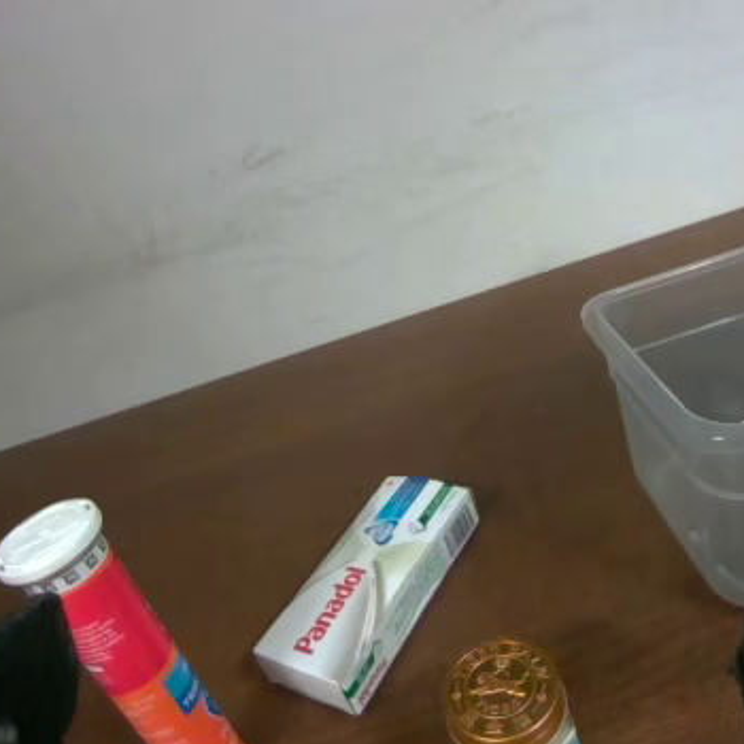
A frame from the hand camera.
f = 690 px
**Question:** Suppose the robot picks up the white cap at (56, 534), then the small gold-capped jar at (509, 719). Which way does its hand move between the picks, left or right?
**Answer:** Right.

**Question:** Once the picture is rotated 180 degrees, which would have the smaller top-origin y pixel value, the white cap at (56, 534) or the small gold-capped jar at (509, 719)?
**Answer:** The small gold-capped jar.

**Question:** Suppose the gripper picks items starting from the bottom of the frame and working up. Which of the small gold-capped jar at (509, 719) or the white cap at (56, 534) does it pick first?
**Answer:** The small gold-capped jar.

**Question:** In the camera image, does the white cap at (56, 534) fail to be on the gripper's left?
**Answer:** No.

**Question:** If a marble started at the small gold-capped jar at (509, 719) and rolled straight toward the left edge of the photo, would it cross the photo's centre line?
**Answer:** Yes.

